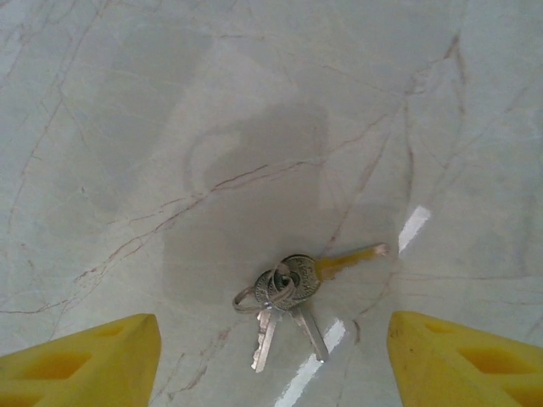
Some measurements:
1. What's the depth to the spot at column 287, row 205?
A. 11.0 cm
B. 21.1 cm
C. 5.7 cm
A
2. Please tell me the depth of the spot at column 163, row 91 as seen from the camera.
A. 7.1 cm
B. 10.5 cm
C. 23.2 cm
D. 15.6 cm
B
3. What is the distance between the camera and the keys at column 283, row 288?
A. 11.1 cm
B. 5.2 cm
A
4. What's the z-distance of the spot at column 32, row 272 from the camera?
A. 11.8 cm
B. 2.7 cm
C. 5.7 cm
A
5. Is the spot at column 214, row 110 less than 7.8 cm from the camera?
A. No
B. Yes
A
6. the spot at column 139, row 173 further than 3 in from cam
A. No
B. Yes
B
